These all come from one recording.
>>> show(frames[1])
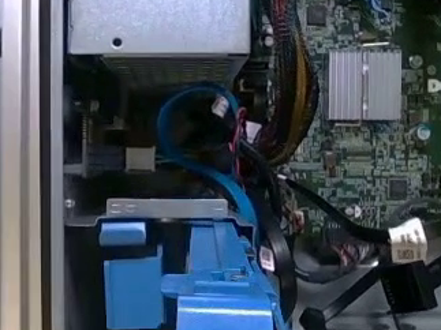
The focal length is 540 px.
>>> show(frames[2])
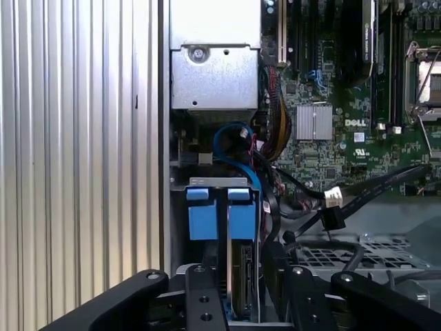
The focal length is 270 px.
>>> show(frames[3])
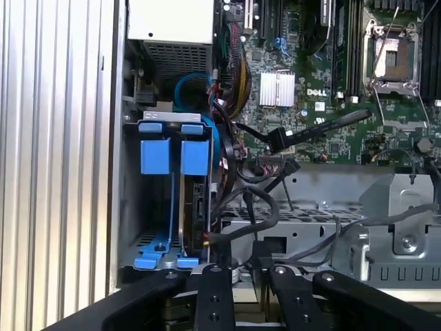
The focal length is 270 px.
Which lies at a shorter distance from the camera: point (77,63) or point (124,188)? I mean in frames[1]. It's point (77,63).
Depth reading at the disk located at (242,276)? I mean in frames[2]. 0.216 m, roughly.
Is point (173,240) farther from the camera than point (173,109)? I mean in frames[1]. no
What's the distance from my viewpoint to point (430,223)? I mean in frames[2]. It's 0.281 m away.
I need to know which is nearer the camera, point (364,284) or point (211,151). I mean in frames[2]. Point (364,284), it seems.
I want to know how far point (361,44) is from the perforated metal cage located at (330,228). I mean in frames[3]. 0.243 m or so.
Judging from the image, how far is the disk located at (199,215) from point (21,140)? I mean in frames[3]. roughly 0.286 m
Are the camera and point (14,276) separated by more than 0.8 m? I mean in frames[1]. no
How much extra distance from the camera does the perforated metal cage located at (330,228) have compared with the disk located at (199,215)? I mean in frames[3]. Looks like 0.059 m.
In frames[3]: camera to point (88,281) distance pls Maybe 0.361 m.
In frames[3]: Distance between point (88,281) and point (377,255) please Approximately 0.354 m.
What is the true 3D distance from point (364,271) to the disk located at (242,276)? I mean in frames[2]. 0.136 m
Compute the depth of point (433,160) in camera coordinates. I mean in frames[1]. It's roughly 0.342 m from the lens.
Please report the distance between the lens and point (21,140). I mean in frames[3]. About 0.350 m.
